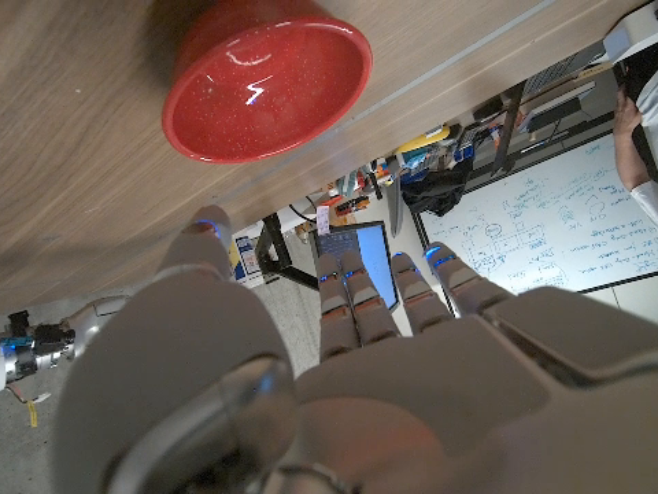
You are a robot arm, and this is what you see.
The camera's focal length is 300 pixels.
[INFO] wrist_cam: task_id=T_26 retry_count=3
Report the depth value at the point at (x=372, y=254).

1.168 m

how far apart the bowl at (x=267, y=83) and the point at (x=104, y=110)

0.137 m

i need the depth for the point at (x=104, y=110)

0.252 m

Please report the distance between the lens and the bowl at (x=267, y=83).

0.284 m

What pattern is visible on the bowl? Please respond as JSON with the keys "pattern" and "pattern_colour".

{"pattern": "small speckles", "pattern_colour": "white"}

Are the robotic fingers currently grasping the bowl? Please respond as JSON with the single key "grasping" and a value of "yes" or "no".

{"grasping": "no"}

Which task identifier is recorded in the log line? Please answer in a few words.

Task identifier T_26

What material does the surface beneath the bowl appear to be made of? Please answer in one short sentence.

The surface appears to be made of wood or a wood-effect laminate.

